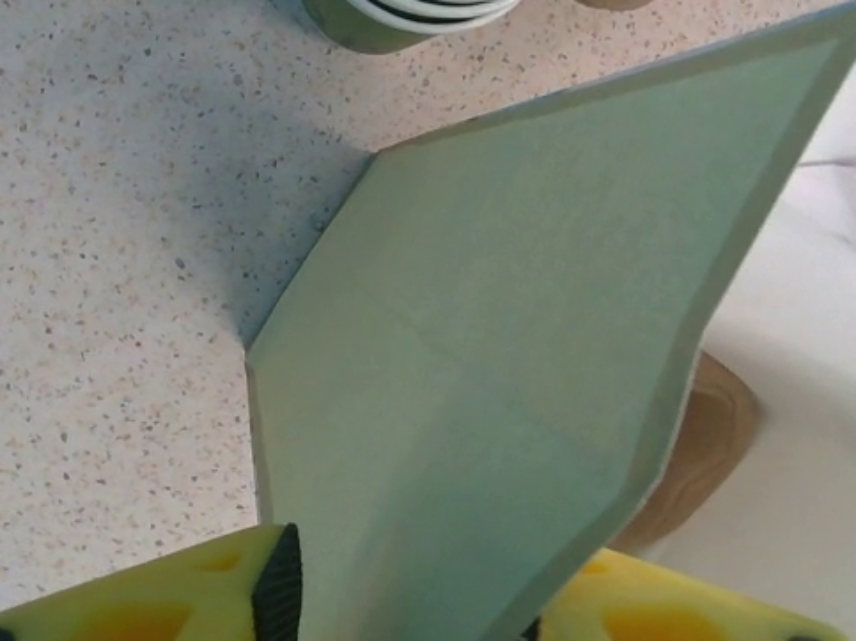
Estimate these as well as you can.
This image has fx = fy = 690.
What is the distance that the fingertips are from the paper bag located at (472, 360)? Use a full sentence. Answer: The gap between the jaw tips and the paper bag located at (472, 360) is about 3.4cm.
